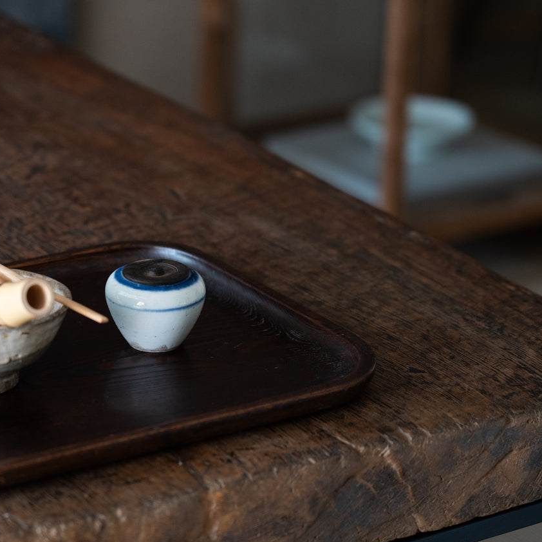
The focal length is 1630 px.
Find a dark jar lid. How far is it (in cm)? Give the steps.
Position in the image: (155, 271)
Opposite edges: (121, 271), (188, 271)
Size in pixels = 188 − 121 = 67 px
True size ≈ 4.5 cm
Depth = focal length × true size ÷ size in pixels = 1630 × 4.5 ÷ 67 = 109.5 cm
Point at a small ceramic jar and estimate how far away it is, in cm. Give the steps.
Position in the image: (155, 302)
Opposite edges: (109, 304), (203, 300)
Size in pixels = √((203 − 109)² + (304 − 300)²) = 94 px
True size ≈ 6.3 cm
Depth = focal length × true size ÷ size in pixels = 1630 × 6.3 ÷ 94 = 109.2 cm
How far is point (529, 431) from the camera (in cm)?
106.7
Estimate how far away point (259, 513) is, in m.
1.009
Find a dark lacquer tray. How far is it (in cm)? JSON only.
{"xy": [50, 392], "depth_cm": 106.1}
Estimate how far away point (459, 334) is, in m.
1.180
